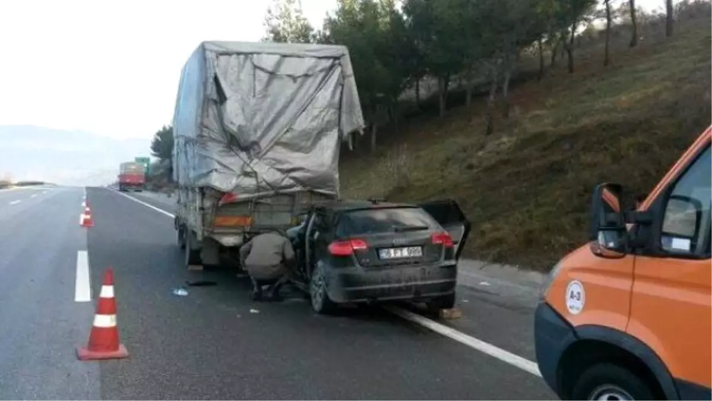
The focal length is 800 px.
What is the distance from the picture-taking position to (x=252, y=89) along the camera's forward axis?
40.2 ft

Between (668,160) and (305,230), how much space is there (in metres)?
8.11

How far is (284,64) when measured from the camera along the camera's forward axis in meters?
12.4

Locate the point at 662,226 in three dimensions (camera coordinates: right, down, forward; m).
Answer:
(1.50, 0.13, 3.90)

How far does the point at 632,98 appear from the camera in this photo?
2531 cm

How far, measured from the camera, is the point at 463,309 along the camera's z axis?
9.98 m

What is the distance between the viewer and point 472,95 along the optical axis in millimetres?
50750

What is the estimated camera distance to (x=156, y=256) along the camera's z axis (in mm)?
15836

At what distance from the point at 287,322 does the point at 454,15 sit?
33.1 meters

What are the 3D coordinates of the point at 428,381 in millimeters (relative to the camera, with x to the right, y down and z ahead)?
(587, 1457, 6445)

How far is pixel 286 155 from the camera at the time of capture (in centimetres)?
1241

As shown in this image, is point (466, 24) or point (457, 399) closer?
point (457, 399)

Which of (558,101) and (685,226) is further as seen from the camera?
(558,101)

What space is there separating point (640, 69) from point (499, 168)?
17596 millimetres

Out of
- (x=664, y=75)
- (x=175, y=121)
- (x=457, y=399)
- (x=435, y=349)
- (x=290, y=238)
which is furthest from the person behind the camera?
(x=664, y=75)

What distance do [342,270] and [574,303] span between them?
466 centimetres

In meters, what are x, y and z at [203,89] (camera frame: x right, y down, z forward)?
(-2.31, -1.68, 12.07)

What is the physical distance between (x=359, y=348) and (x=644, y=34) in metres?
48.6

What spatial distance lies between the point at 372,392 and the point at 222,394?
44.8 inches

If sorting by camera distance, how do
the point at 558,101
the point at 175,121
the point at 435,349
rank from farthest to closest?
the point at 558,101
the point at 175,121
the point at 435,349

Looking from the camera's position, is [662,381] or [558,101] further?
[558,101]

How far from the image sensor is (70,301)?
10266 millimetres

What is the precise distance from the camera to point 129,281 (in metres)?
12.3
